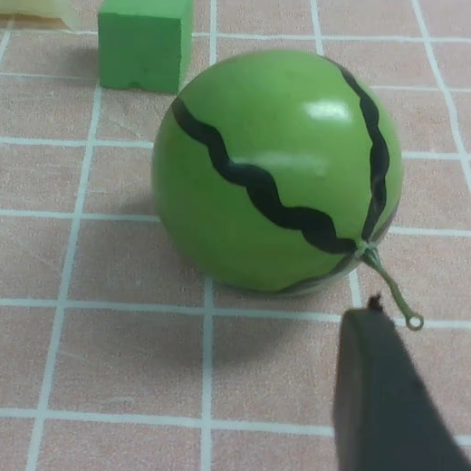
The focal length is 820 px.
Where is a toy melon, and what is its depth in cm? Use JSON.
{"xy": [277, 175], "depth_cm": 22.3}
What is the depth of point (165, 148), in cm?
24.8
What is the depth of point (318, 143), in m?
0.223
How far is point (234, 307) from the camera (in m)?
0.270
